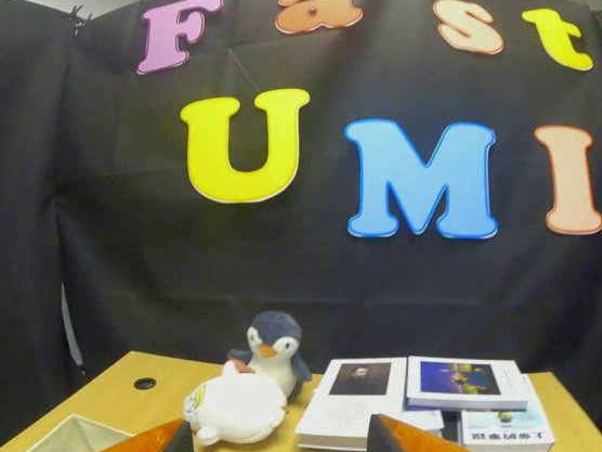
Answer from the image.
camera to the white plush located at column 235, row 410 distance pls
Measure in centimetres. 49.1
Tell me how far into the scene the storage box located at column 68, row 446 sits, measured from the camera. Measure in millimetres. 319
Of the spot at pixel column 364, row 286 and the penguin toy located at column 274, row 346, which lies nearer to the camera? penguin toy located at column 274, row 346
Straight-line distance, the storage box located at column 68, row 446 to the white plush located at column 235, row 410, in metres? 0.279
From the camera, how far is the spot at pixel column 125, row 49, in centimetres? 90.9
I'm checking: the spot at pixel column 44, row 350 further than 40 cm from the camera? Yes.
